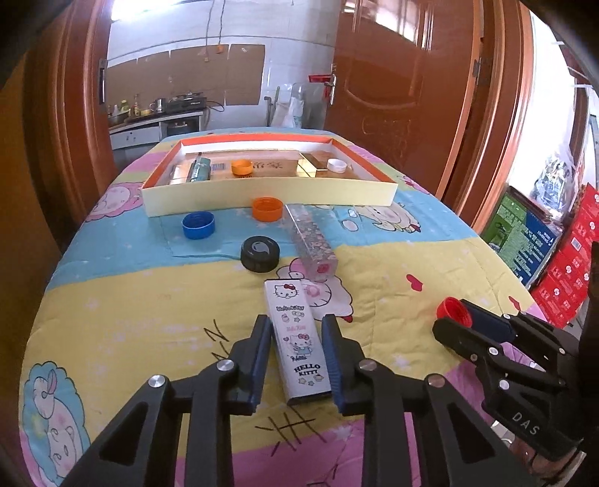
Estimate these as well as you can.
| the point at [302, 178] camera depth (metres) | 0.228 |
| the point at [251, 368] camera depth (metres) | 0.079 |
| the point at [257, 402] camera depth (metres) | 0.071 |
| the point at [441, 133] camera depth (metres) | 0.505 |
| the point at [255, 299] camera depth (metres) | 0.148 |
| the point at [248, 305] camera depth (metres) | 0.143 |
